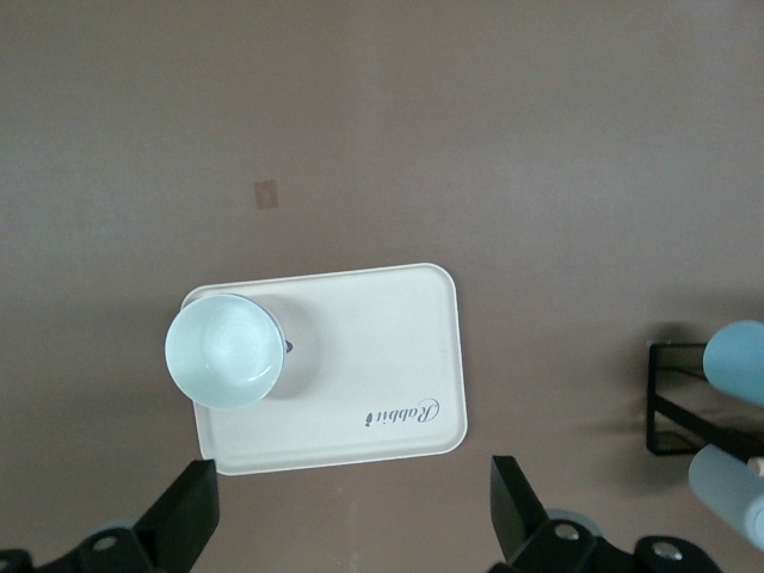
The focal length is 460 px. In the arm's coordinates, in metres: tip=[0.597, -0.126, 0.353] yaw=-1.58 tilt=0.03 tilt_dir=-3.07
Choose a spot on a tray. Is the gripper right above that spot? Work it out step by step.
Tray: pixel (370, 387)
Going straight down, the gripper lands at: (376, 309)
Error right in the picture: about -0.008 m
Error up in the picture: about -0.090 m
Picture right, in the arm's axes = (cos(yaw), sin(yaw)) = (cos(-1.58), sin(-1.58)) = (-0.009, -1.000)
Picture up, in the arm's axes = (-sin(yaw), cos(yaw)) = (1.000, -0.009)
Move = error right * picture right + error up * picture up = -0.008 * (-0.009, -1.000) + (-0.090) * (1.000, -0.009) = (-0.090, 0.009) m
New position = tip + move = (0.597, -0.126) + (-0.090, 0.009) = (0.507, -0.117) m
Length of the move = sqrt((-0.090)^2 + 0.009^2) = 0.090 m
Lined up (within 0.02 m)? 0.090 >= 0.02, so no
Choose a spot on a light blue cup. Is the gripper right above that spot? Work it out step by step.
Light blue cup: pixel (733, 357)
Going straight down, the gripper lands at: (376, 309)
Error right in the picture: about 0.324 m
Error up in the picture: about -0.033 m
Picture right, in the arm's axes = (cos(yaw), sin(yaw)) = (cos(-1.58), sin(-1.58)) = (-0.009, -1.000)
Picture up, in the arm's axes = (-sin(yaw), cos(yaw)) = (1.000, -0.009)
Move = error right * picture right + error up * picture up = 0.324 * (-0.009, -1.000) + (-0.033) * (1.000, -0.009) = (-0.036, -0.324) m
New position = tip + move = (0.597, -0.126) + (-0.036, -0.324) = (0.561, -0.450) m
Length of the move = sqrt((-0.036)^2 + (-0.324)^2) = 0.326 m
Lined up (within 0.02 m)? 0.326 >= 0.02, so no
